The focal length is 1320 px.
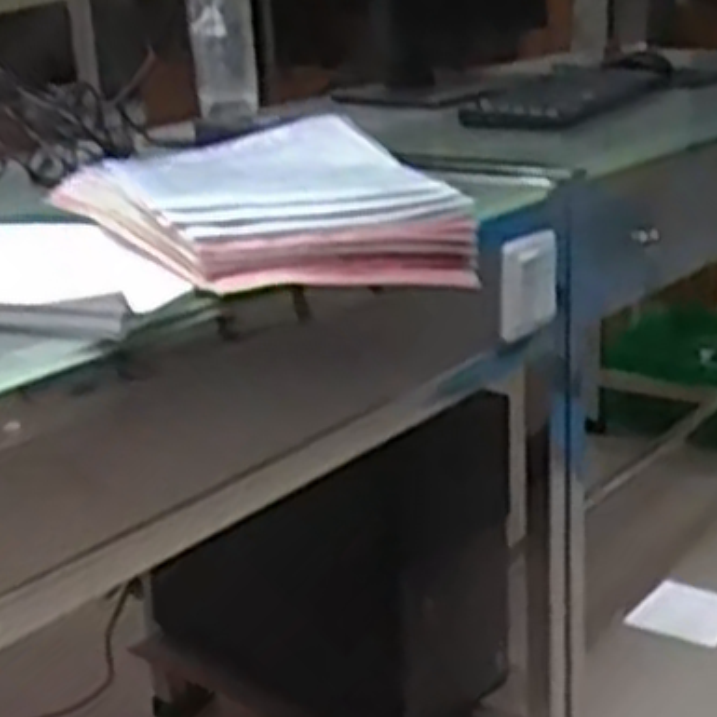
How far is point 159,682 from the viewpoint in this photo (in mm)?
1589

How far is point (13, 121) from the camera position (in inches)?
48.41

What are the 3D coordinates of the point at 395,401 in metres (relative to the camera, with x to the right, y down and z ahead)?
(0.028, 0.032, 0.994)

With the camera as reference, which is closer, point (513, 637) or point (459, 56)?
point (513, 637)

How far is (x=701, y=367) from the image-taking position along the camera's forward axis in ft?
7.944

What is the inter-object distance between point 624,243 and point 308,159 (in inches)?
12.97

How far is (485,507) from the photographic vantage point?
4.506 ft

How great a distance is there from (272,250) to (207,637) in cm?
75.3

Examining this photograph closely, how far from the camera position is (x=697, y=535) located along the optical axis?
2.107 meters

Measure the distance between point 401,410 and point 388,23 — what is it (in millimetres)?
724

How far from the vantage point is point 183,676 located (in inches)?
61.78

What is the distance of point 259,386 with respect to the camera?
90.2 cm

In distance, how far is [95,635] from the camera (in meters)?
1.566

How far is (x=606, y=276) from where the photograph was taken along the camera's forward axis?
1.255 metres

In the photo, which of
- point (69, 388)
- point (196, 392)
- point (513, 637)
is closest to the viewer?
point (69, 388)

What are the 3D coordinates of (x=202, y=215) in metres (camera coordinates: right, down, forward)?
(-0.105, -0.096, 0.908)

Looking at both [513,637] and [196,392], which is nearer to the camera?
[196,392]

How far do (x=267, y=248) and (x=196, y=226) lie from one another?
57mm

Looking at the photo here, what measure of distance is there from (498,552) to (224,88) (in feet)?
2.020

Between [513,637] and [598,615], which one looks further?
[598,615]

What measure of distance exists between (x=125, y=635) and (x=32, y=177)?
620mm

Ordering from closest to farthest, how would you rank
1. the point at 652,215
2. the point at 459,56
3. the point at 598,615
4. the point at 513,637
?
the point at 652,215
the point at 513,637
the point at 459,56
the point at 598,615

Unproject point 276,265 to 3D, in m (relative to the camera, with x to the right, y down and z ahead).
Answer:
(-0.052, -0.059, 0.855)
